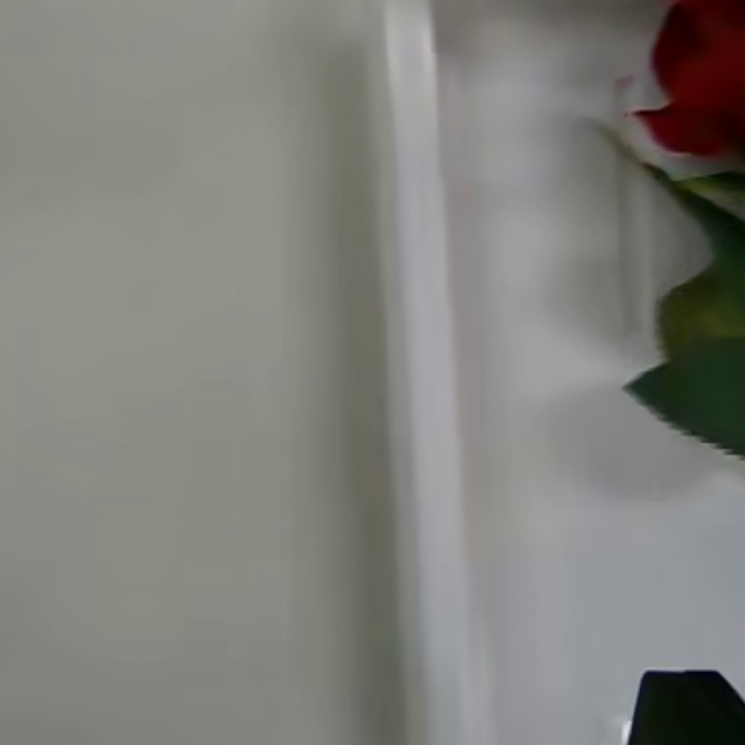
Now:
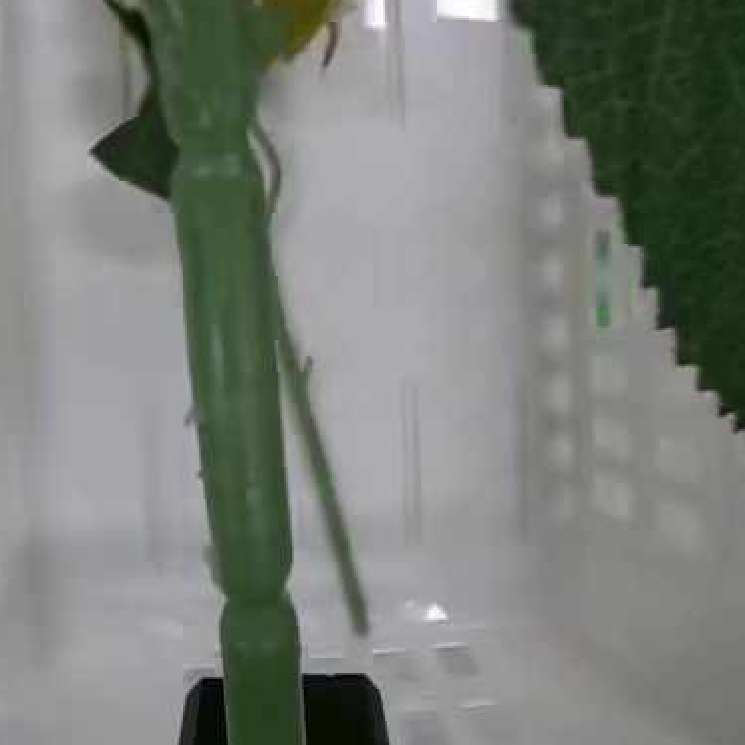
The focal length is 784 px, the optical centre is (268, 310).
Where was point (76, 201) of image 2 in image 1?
[563, 425]
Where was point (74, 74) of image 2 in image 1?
[560, 254]
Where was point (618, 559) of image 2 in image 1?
out of view
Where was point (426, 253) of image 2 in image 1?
out of view
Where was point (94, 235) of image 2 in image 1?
[588, 470]
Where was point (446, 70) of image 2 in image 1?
out of view
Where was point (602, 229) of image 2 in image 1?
out of view
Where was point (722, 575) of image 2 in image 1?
out of view
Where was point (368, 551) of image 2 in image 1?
out of view
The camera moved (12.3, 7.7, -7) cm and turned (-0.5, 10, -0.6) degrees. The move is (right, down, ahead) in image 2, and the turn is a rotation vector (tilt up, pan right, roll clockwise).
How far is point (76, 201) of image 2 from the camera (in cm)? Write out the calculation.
In image 1: (563, 425)
Lens distortion: small
Without the rotation = (563, 425) rotated by (0.5, -10, 0.6) degrees = (414, 415)
Disparity in x = 414 - 76 = 338 px
Pixels from centre = 414 - 268 = 146 px
Depth = (focal length * move right - pixels from centre * move ahead) / disparity = (784 * 12.3 - 146 * (-7)) / 338 = (9643.2 - (-1022)) / 338 = 10665.2 / 338 = 31.6 cm
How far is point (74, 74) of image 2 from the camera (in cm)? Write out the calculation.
In image 1: (560, 254)
Lens distortion: small
Without the rotation = (560, 254) rotated by (0.5, -10, 0.6) degrees = (413, 252)
Disparity in x = 413 - 74 = 339 px
Pixels from centre = 413 - 268 = 145 px
Depth = (focal length * move right - pixels from centre * move ahead) / disparity = (784 * 12.3 - 145 * (-7)) / 339 = (9643.2 - (-1015)) / 339 = 10658.2 / 339 = 31.4 cm
